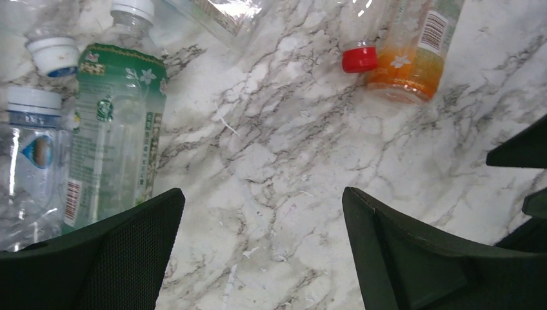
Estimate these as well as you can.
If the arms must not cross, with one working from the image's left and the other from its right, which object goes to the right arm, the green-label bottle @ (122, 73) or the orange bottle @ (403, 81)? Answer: The orange bottle
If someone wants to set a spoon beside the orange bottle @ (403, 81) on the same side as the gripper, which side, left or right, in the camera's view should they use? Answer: Left
